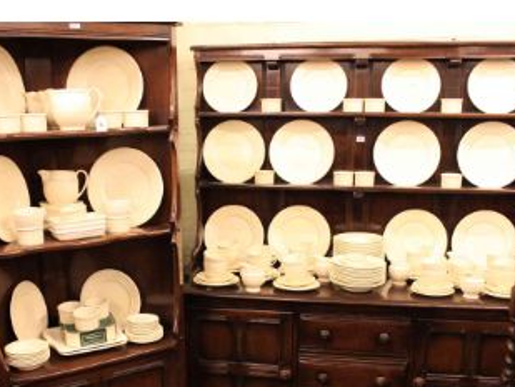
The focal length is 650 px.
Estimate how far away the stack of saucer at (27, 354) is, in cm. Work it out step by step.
Endpoints: (4, 354), (50, 354)
True size ≈ 16.3 cm
Size in the image = 50 - 4 = 46 px
Depth = focal length × true size / size in the image = 650 × 16.3 / 46 = 230.3 cm
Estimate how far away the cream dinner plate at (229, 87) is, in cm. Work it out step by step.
Endpoints: (201, 87), (258, 87)
True size ≈ 27.0 cm
Size in the image = 258 - 201 = 57 px
Depth = focal length × true size / size in the image = 650 × 27.0 / 57 = 307.9 cm
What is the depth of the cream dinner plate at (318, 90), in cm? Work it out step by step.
Endpoints: (289, 86), (347, 86)
True size ≈ 27.3 cm
Size in the image = 347 - 289 = 58 px
Depth = focal length × true size / size in the image = 650 × 27.3 / 58 = 305.9 cm
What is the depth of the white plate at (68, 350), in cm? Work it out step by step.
Endpoints: (43, 337), (126, 343)
True size ≈ 31.2 cm
Size in the image = √((126 - 43)² + (343 - 337)²) = 83 px
Depth = focal length × true size / size in the image = 650 × 31.2 / 83 = 244.3 cm
